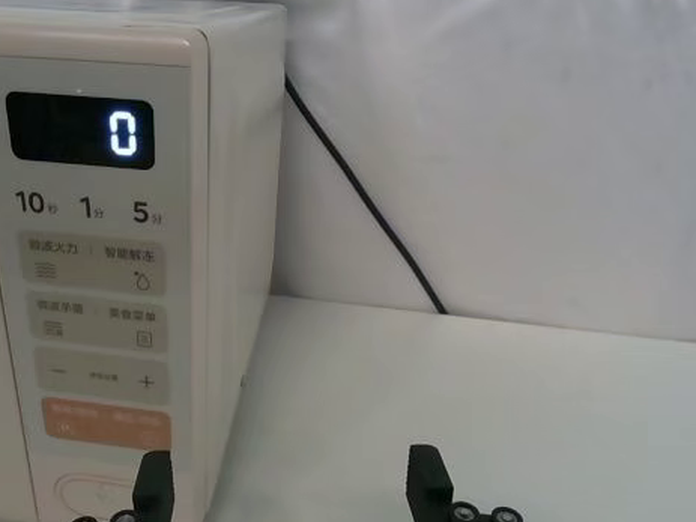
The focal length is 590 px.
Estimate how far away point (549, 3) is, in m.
0.424
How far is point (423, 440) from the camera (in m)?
0.401
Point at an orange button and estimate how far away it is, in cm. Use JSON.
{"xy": [71, 420], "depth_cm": 26.4}
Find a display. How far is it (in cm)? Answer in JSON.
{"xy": [60, 130], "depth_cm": 20.6}
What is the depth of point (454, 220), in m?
0.510
